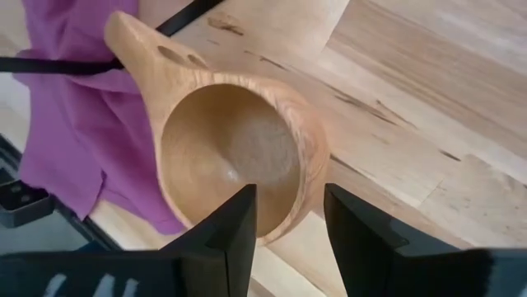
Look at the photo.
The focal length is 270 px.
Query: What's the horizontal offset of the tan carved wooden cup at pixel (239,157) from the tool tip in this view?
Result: About 31 millimetres left.
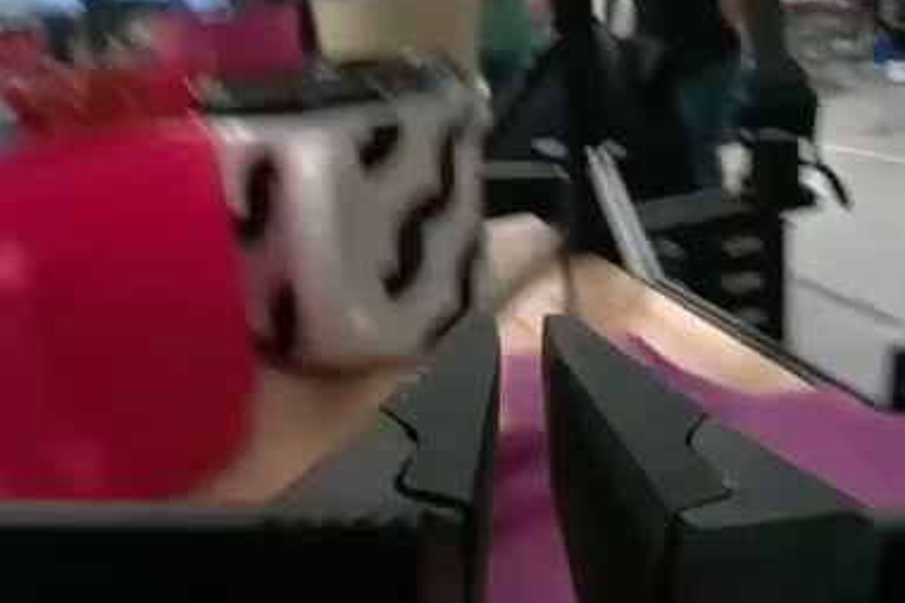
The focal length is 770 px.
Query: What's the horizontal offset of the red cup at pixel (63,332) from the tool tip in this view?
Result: About 96 millimetres left.
